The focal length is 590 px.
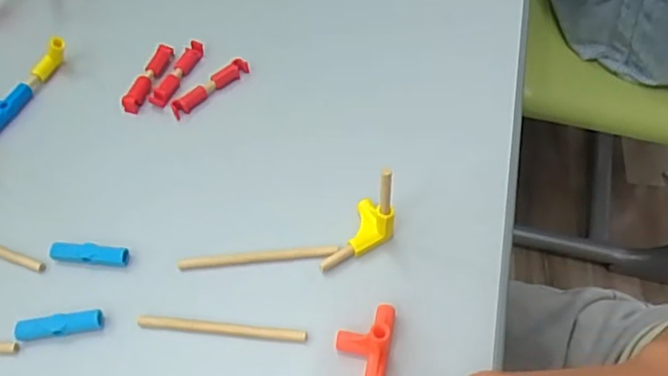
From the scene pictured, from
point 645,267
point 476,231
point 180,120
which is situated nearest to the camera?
point 476,231

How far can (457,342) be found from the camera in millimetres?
292

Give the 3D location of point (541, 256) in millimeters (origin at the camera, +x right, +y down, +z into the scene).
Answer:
(371, 123, 1055)

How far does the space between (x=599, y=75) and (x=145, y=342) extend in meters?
0.72

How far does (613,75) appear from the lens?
0.81m

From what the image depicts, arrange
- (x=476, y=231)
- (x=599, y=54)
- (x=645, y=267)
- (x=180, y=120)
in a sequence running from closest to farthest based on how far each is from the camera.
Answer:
1. (x=476, y=231)
2. (x=180, y=120)
3. (x=599, y=54)
4. (x=645, y=267)

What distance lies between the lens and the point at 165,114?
0.39m

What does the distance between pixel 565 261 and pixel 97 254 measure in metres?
0.91

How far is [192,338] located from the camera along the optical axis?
0.972 ft

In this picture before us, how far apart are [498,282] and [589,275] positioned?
82.3 cm

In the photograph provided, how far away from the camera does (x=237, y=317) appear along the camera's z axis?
0.30 meters

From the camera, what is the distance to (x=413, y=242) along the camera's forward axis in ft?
1.06

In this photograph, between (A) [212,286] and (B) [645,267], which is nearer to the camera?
(A) [212,286]

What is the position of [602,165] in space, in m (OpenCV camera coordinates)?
(0.556, -0.047, 1.219)

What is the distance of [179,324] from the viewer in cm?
29.9

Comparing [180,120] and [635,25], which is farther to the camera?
[635,25]

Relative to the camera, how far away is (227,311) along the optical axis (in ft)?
1.00

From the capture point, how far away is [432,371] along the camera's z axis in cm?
28.3

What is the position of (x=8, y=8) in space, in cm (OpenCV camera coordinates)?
(-25.5, -14.1, 46.0)

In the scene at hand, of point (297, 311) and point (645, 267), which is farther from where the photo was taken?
point (645, 267)

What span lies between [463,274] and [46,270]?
22.8 cm

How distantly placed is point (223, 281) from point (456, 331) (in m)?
0.12

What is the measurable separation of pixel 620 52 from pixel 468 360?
63.9 centimetres
